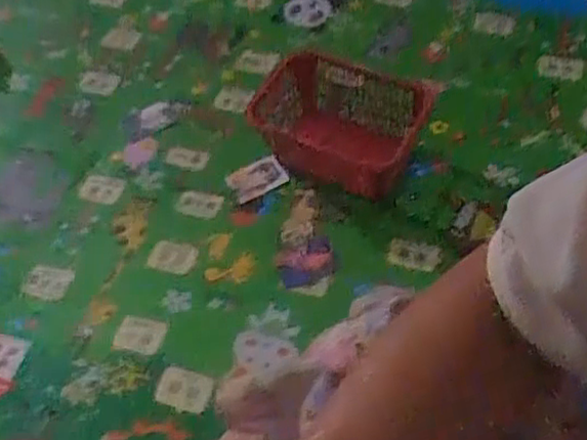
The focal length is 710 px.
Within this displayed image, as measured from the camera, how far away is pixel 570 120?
3.578 ft

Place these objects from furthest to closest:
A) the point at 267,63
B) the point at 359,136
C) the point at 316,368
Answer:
1. the point at 267,63
2. the point at 359,136
3. the point at 316,368

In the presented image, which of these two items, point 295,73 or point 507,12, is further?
point 507,12

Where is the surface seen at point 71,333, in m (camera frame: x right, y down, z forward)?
(-0.293, 0.149, 0.951)

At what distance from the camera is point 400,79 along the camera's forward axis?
1037 mm

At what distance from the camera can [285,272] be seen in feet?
3.243

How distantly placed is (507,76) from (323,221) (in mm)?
404

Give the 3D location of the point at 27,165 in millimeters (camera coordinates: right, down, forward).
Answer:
(-422, -87, 1147)

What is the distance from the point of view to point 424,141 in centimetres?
108.0

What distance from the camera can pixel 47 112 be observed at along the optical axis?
1.123m

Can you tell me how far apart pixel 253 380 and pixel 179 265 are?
1.857 feet

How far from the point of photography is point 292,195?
3.461 ft

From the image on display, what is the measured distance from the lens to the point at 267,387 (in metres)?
0.454

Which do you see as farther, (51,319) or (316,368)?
(51,319)

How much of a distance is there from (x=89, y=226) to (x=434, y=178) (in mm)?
512

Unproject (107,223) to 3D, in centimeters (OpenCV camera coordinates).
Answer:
(-26.6, 0.5, 103.1)

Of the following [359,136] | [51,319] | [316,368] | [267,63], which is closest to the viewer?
[316,368]

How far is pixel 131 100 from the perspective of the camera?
1223 millimetres

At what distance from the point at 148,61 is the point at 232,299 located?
552 millimetres

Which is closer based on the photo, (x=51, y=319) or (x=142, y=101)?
(x=51, y=319)

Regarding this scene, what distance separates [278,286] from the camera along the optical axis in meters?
0.980

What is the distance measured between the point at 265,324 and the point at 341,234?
18.1cm

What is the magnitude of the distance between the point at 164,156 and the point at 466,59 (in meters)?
0.508
